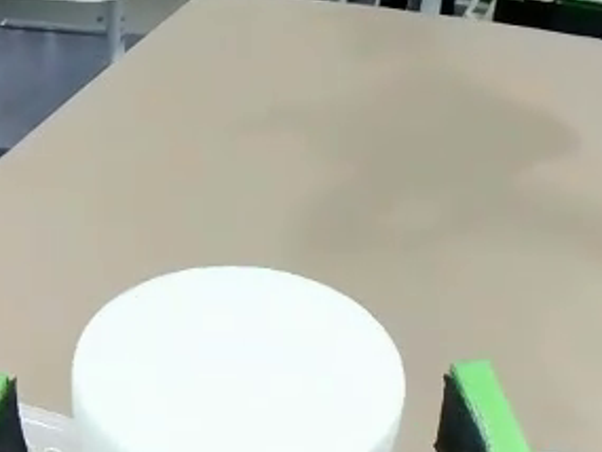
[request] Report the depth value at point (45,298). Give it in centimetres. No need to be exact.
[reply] 40
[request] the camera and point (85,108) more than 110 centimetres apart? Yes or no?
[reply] no
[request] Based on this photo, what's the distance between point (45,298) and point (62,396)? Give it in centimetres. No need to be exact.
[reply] 8
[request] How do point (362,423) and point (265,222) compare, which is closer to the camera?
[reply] point (362,423)
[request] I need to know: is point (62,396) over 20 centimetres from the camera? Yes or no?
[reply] yes
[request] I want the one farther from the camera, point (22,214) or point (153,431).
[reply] point (22,214)
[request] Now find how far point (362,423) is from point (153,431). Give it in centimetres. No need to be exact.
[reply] 3
